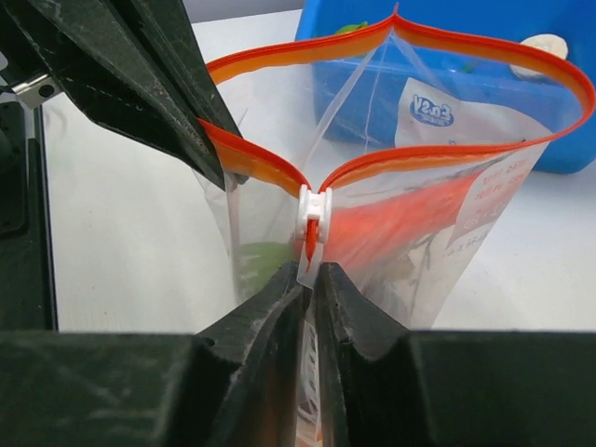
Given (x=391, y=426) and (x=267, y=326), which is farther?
(x=267, y=326)

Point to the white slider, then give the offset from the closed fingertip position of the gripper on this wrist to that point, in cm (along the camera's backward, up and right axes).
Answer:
(314,209), offset (2.7, 2.2, 0.1)

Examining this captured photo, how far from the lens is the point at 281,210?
0.142m

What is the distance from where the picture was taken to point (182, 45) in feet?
0.460

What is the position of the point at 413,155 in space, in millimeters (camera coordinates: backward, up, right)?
(-132, 23, 38)

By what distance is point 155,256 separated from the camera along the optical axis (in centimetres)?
38.6

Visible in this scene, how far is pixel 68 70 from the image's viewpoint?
0.525ft

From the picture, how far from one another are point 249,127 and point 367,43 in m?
0.076

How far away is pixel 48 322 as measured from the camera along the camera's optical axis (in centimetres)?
34.8

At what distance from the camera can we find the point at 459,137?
0.721 ft

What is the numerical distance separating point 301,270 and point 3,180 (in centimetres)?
42.3

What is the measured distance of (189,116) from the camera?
143mm

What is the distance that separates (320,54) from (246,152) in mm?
98

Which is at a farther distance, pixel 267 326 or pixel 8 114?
pixel 8 114

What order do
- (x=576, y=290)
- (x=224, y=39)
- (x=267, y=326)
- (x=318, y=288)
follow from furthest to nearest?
(x=224, y=39) → (x=576, y=290) → (x=318, y=288) → (x=267, y=326)

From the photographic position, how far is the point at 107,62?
13.2 cm

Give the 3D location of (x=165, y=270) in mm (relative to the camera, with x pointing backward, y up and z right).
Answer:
(-379, -44, -123)

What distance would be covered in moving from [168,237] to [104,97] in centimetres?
24.2

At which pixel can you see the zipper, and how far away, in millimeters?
(446,155), 137 millimeters
